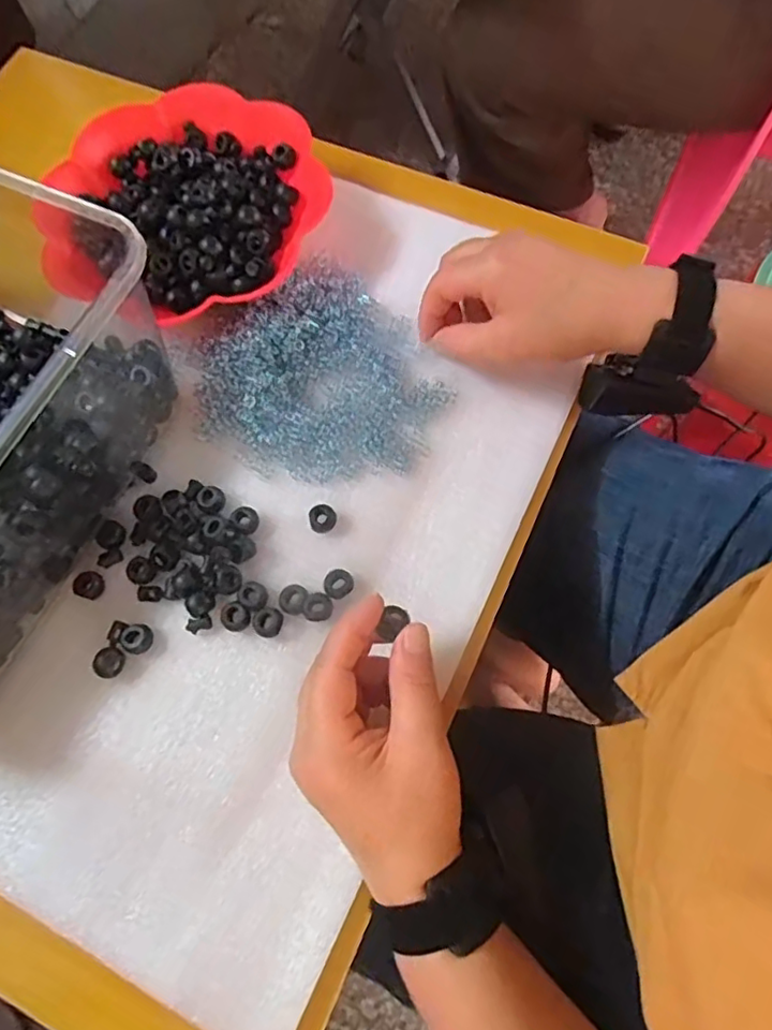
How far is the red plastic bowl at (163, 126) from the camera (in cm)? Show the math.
Edges: (122, 105), (273, 290)
Real span ≈ 17.4 cm
Span in pixels = √((273 - 122)² + (290 - 105)²) = 239 px
Focal length ≈ 630 px
Distance = focal length · real span / span in pixels = 630 · 17.4 / 239 = 45.9 cm
